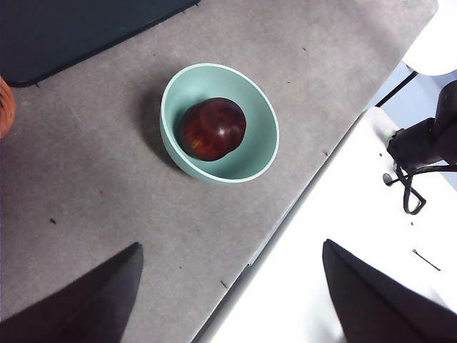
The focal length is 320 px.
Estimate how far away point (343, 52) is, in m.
0.515
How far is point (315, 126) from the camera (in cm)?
43.5
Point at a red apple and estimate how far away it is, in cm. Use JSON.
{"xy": [213, 124], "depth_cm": 29.1}
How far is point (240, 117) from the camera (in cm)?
30.8
